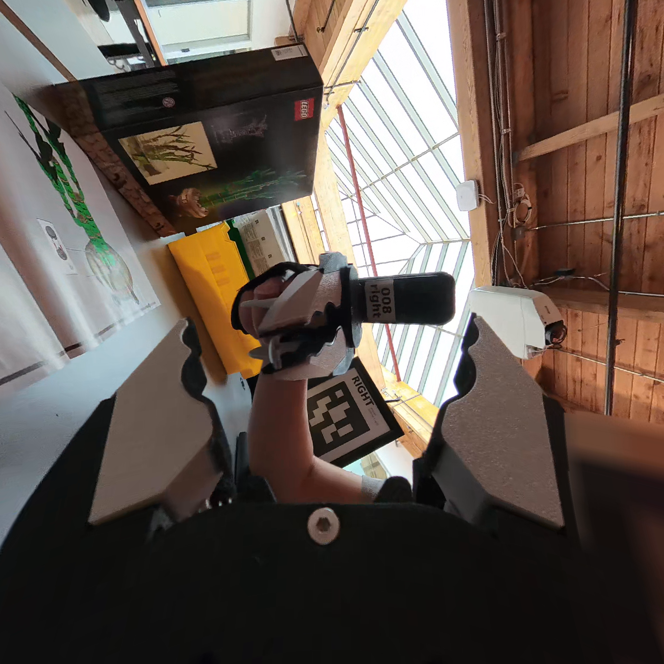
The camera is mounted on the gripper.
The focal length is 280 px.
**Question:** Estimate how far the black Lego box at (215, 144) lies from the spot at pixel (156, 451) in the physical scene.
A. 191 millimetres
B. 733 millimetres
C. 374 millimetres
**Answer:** C.

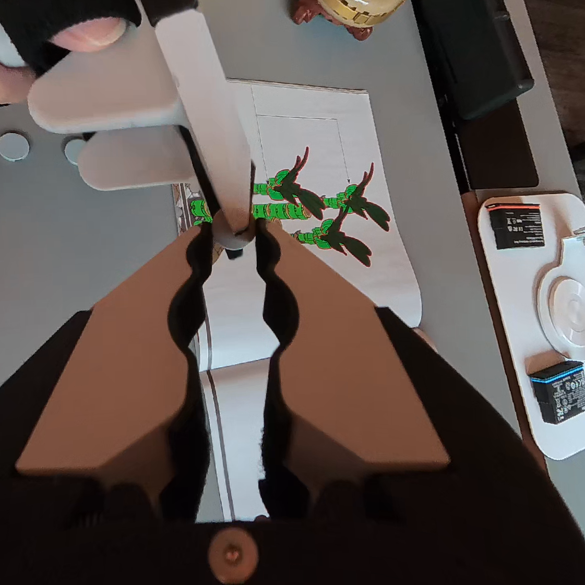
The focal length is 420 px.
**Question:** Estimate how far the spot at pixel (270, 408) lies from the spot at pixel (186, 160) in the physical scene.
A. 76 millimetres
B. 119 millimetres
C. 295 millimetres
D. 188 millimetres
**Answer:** B.

